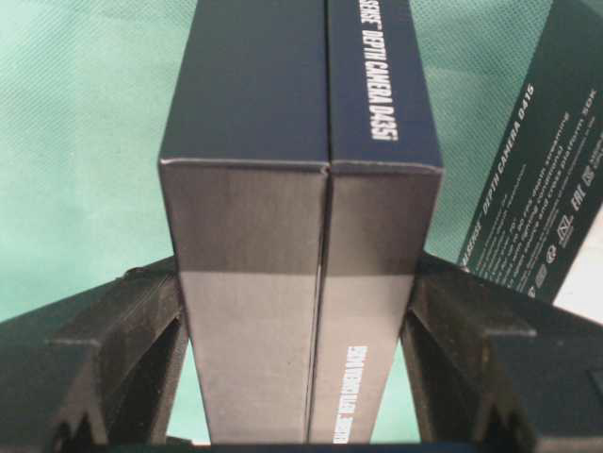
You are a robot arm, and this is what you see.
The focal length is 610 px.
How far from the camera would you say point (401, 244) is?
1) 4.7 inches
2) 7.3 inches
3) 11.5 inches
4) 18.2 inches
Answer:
1
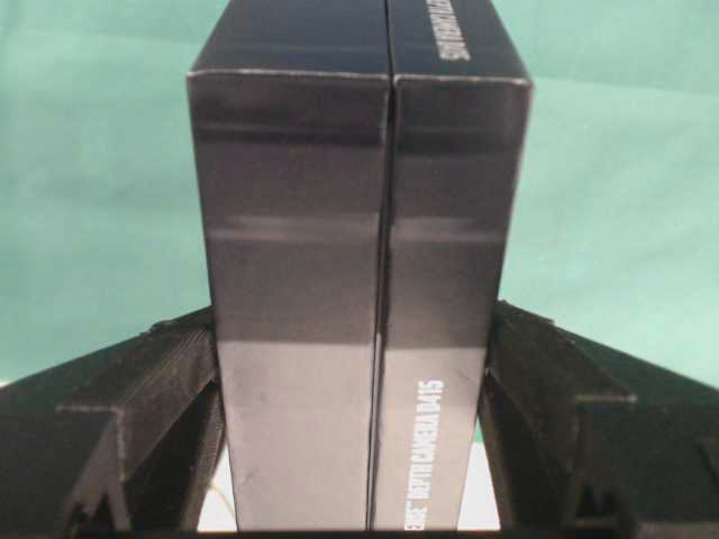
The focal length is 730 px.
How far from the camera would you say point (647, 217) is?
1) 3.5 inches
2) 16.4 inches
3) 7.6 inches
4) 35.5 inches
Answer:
2
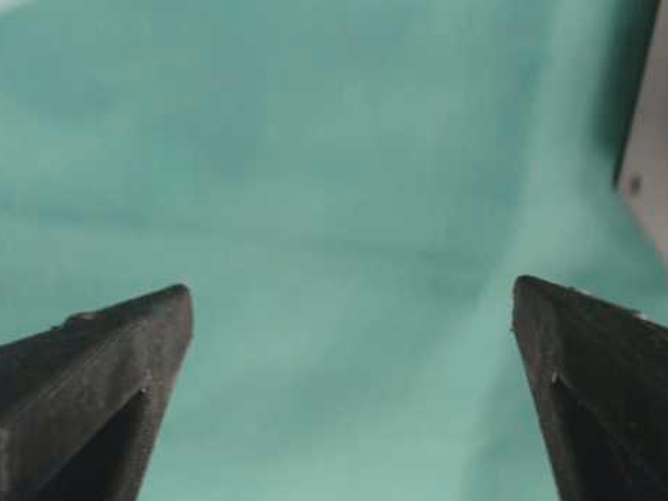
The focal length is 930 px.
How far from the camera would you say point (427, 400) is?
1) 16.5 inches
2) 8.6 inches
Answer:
1
